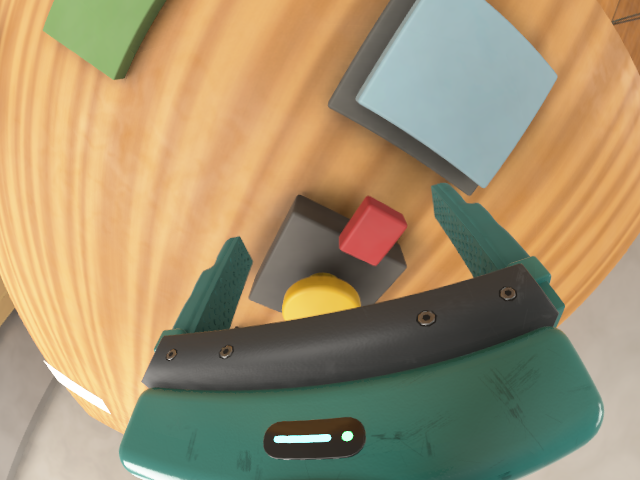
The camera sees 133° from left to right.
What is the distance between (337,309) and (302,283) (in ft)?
0.12

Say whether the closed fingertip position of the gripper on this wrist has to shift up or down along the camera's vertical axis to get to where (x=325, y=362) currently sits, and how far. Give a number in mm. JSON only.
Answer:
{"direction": "down", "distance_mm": 34}

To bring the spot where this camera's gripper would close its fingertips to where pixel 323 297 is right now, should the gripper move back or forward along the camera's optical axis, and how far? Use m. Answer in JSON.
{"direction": "forward", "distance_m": 0.067}

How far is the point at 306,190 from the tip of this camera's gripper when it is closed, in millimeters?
112

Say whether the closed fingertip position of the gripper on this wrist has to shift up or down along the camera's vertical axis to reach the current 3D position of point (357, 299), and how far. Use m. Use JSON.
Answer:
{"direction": "down", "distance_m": 0.058}

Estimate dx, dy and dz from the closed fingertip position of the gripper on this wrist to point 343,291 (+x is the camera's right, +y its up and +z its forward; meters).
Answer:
(0.010, -0.049, 0.065)

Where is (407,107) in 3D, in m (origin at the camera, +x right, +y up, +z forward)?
(0.057, 0.087, 0.160)

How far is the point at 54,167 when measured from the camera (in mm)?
239

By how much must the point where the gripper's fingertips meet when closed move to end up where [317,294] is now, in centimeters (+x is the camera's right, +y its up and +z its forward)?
(-1.1, -5.2, 6.5)

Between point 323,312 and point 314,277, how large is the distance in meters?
0.03

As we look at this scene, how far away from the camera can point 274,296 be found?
0.28 metres

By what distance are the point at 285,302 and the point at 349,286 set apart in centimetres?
5.6

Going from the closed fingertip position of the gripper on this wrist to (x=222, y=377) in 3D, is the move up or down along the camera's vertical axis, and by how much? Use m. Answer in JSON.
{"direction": "down", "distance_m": 0.041}

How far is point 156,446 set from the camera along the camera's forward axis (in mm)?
42

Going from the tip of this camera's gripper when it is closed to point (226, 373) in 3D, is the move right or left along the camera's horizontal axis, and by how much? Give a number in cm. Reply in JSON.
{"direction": "left", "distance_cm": 3.2}

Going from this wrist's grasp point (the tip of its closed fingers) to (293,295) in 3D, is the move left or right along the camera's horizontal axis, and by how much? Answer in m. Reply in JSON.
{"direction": "left", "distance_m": 0.031}

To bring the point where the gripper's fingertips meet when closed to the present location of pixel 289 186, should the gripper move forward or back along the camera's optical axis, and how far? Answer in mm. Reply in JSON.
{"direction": "forward", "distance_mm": 101}

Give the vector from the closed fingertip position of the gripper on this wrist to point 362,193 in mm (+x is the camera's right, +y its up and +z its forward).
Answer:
(31, 36, 102)

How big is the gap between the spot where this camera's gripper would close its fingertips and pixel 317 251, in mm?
94

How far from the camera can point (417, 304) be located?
0.06m
